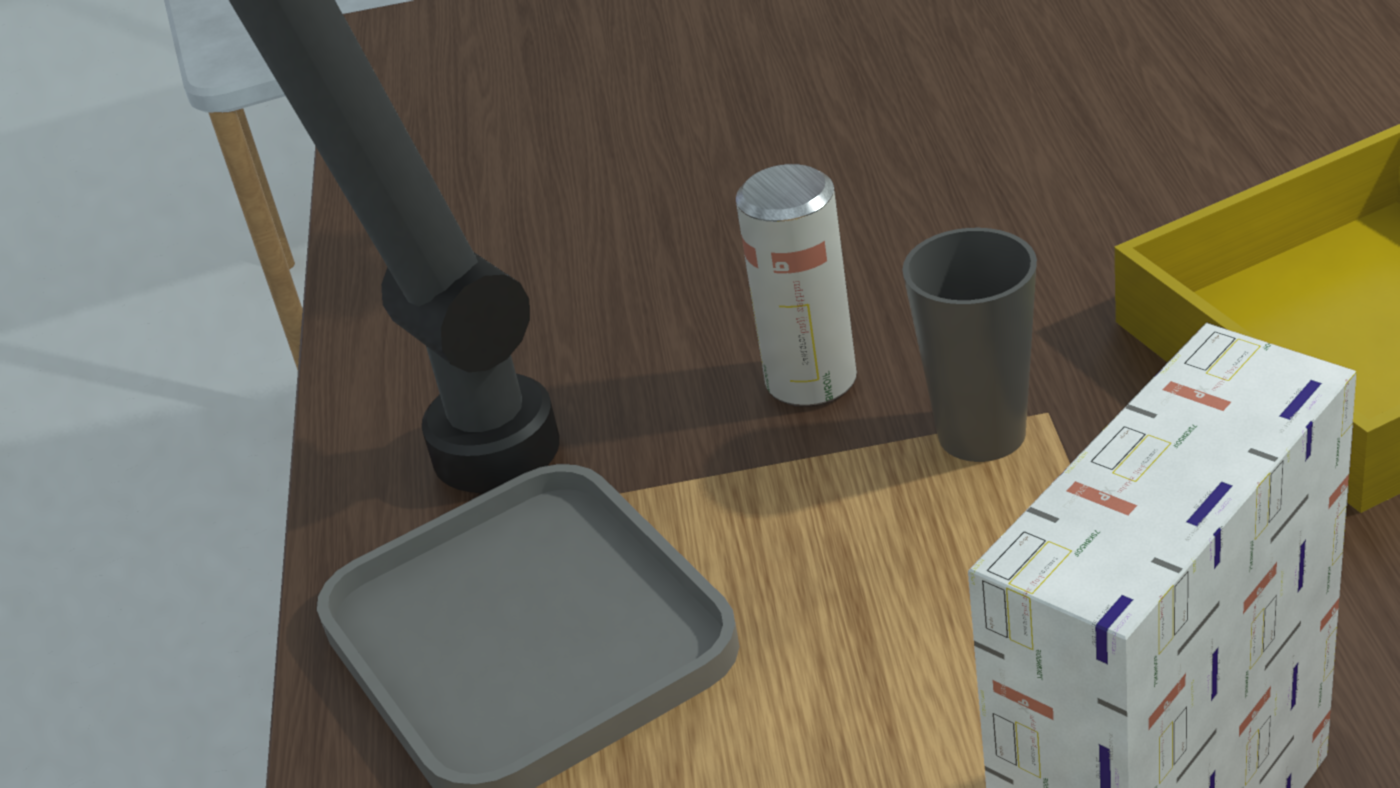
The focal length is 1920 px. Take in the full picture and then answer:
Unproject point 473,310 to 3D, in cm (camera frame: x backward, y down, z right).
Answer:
(-101.0, -4.4, -11.9)

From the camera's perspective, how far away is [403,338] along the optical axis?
3.979ft

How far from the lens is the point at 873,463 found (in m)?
1.050

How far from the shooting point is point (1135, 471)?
69.2 cm

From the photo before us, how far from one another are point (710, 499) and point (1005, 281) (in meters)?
0.197

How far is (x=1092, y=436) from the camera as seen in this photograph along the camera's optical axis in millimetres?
1042

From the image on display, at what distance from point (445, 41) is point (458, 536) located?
60.7 centimetres

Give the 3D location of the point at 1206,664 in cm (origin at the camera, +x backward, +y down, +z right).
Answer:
(-69.5, 9.8, 18.3)

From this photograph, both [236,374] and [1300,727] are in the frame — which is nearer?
[1300,727]

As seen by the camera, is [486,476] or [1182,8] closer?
[486,476]

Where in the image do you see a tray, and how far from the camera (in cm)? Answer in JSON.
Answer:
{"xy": [526, 630], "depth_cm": 98.3}

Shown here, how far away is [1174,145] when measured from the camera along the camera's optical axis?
1.257 metres

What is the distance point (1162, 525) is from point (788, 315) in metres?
0.412

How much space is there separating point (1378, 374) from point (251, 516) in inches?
56.25

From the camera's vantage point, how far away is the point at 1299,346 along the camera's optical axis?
3.515ft

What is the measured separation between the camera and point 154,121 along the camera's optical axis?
2.964 m

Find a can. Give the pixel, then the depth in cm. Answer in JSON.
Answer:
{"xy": [797, 284], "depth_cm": 104.1}

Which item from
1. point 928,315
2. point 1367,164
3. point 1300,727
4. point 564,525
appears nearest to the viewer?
point 1300,727

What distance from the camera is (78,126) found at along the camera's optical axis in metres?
2.989
